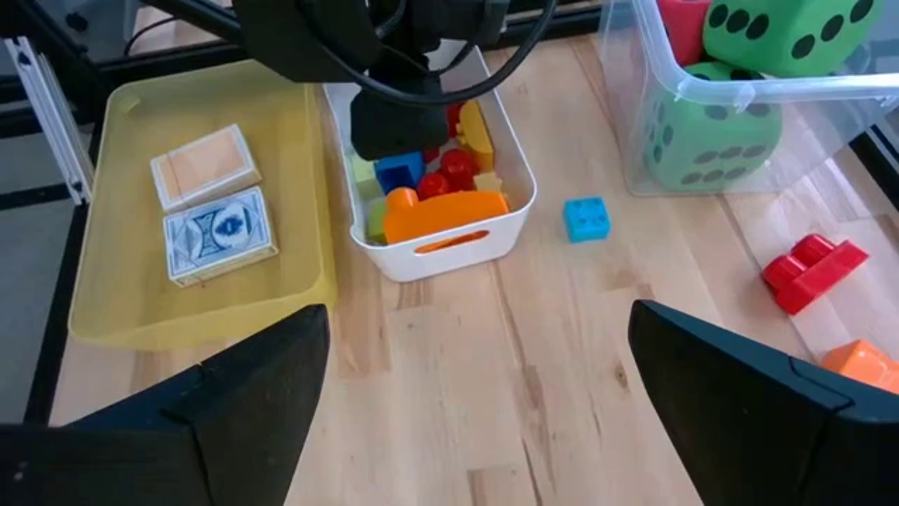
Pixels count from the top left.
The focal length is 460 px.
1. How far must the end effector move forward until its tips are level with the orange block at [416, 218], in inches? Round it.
9 in
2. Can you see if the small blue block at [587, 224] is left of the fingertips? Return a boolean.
false
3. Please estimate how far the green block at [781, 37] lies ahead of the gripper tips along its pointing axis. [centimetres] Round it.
25 cm
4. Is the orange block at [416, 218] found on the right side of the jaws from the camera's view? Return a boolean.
false
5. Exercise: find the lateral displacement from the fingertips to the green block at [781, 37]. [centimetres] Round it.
right: 22 cm
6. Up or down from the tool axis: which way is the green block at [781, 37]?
up
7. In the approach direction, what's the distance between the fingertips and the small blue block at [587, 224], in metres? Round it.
0.27 m
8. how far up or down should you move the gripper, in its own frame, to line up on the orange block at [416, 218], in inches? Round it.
down: 2 in
